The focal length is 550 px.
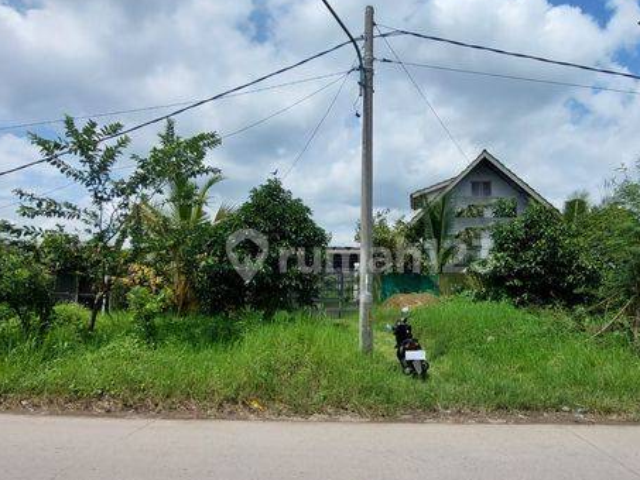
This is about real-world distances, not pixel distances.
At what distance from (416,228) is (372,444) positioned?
14.8 m

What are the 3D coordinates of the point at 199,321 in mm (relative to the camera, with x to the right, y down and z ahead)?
(-2032, 1397, 9463)

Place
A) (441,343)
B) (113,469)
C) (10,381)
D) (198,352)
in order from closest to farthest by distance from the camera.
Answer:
(113,469), (10,381), (198,352), (441,343)

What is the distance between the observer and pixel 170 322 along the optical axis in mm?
9238

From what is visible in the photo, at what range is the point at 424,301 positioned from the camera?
15.2 metres

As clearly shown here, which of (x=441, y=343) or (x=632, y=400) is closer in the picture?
(x=632, y=400)

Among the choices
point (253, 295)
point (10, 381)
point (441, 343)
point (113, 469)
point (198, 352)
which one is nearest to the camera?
point (113, 469)

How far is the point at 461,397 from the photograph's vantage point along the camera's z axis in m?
5.79

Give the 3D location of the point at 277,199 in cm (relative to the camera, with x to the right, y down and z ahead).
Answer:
(-85, -82, 1132)

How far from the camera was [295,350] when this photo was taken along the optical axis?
702 cm

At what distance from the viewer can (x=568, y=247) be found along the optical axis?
13066mm

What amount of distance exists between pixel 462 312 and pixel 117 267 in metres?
6.34

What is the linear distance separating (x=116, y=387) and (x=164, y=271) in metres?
3.20

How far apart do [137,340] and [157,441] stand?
126 inches

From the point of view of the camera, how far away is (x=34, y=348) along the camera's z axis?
7362 millimetres

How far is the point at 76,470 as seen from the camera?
412 cm

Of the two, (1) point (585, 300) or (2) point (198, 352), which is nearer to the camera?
(2) point (198, 352)

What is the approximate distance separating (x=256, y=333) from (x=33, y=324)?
3101 mm

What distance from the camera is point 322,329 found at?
8498 mm

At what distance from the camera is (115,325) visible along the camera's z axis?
886 cm

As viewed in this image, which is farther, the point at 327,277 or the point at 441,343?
the point at 327,277

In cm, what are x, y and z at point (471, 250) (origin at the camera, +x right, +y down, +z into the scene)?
(510, 36, 1801)

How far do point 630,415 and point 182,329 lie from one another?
20.6ft
